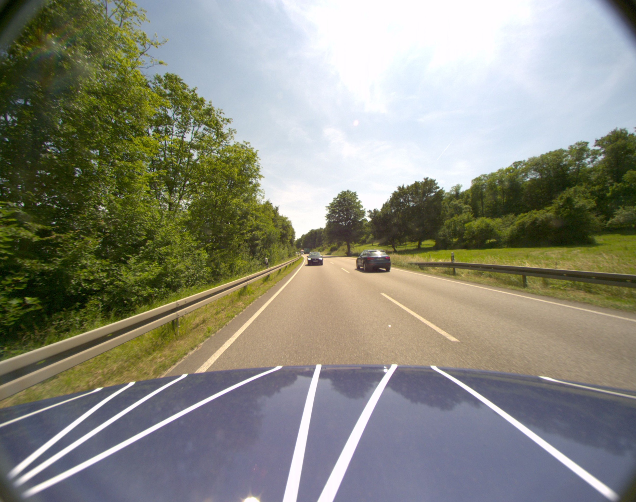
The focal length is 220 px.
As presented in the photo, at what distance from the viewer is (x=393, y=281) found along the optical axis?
11316 mm

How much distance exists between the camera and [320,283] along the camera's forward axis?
11.6m

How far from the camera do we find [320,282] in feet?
39.3

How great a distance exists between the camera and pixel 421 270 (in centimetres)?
1522

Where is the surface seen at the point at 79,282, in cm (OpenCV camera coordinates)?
(-597, 72, 556)

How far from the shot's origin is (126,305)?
650 cm

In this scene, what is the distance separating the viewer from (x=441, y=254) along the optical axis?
1542 inches

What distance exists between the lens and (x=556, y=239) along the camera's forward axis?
3496 centimetres

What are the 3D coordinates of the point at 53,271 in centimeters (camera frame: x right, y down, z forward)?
(-585, 40, 492)

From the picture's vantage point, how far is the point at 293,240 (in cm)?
6136

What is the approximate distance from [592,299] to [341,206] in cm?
5879

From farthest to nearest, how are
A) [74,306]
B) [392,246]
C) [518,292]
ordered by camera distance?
[392,246] > [518,292] > [74,306]

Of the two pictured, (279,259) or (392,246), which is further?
(392,246)

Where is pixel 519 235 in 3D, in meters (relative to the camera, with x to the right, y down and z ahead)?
(35.05, -3.13, 39.07)

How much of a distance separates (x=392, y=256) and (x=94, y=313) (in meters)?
12.9

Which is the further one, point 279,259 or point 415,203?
point 415,203

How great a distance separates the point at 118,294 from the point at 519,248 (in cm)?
4791

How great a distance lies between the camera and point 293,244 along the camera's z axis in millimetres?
63401

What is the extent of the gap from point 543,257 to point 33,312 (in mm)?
35123

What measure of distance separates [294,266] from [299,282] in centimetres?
1372

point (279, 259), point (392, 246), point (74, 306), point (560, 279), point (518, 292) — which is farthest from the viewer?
point (392, 246)

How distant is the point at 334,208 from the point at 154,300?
59.4 metres

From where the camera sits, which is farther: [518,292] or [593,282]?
[518,292]
